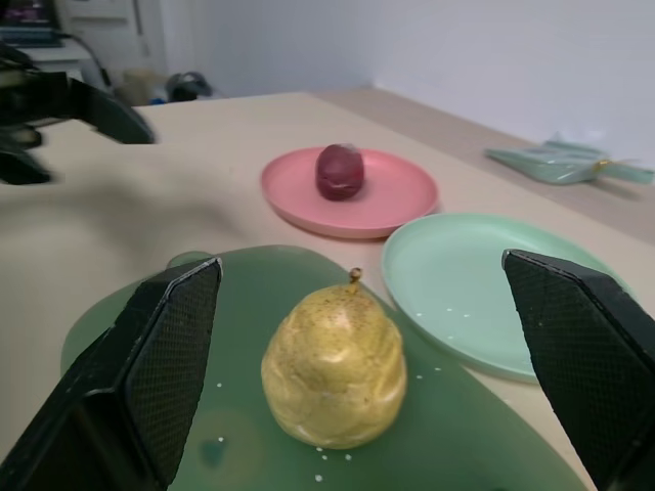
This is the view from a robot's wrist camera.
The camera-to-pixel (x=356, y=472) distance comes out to 8.0 inches.
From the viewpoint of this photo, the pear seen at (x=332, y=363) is 7.0 inches away.
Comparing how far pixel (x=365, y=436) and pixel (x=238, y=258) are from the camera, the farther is pixel (x=238, y=258).
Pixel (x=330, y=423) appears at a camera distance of 7.2 inches.
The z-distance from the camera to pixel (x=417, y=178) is 18.3 inches.
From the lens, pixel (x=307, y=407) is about 7.2 inches away.
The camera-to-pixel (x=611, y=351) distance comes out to 2.5 inches.
